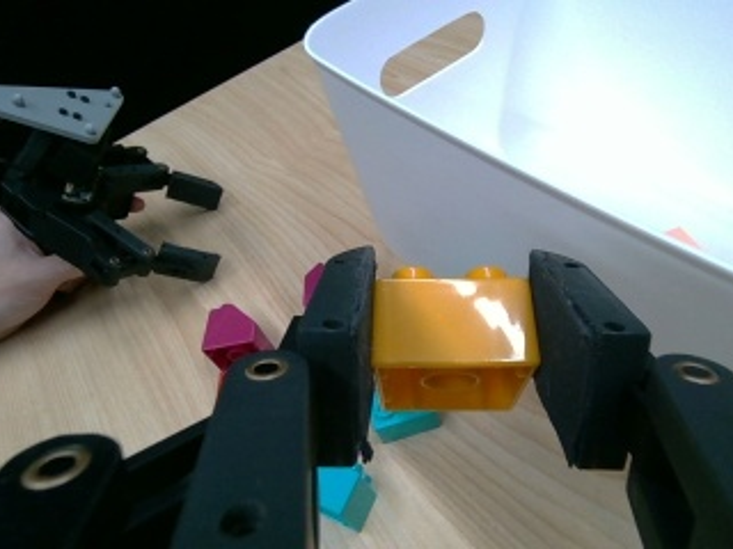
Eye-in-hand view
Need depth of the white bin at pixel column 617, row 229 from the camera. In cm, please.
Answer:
Approximately 12.4 cm.
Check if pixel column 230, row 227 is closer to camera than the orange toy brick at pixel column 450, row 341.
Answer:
no
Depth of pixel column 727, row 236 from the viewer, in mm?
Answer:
It's roughly 270 mm from the lens.
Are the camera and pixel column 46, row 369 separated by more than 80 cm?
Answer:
no
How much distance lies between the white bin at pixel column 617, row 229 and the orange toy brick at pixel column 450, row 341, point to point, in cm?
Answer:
About 6.2 cm, straight-line.
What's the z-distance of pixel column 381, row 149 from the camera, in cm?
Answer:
22.3 cm, roughly.
